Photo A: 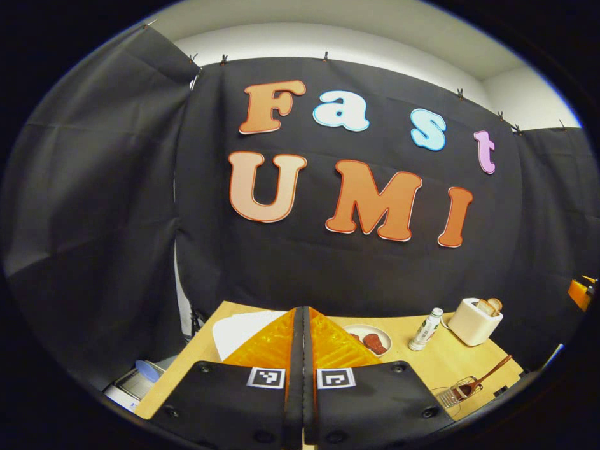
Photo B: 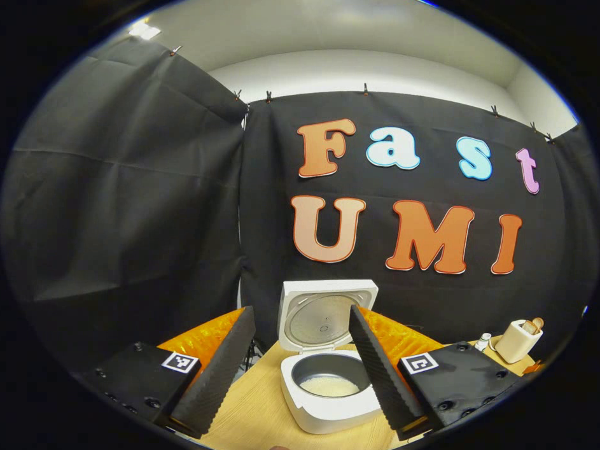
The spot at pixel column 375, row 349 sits 8 centimeters from the camera.
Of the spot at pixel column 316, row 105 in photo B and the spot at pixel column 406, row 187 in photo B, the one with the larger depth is the spot at pixel column 316, row 105 in photo B.
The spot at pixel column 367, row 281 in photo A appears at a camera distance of 78 centimeters.
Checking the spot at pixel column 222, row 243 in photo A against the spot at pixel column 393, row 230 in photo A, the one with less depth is the spot at pixel column 393, row 230 in photo A.
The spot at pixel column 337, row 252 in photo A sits 78 centimeters from the camera.
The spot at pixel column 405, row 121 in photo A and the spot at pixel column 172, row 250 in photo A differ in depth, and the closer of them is the spot at pixel column 405, row 121 in photo A.
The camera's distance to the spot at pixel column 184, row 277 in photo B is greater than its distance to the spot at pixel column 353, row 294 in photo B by 22 centimeters.
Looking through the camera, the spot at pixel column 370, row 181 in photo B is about 78 centimeters away.
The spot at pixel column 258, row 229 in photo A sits 81 centimeters from the camera.
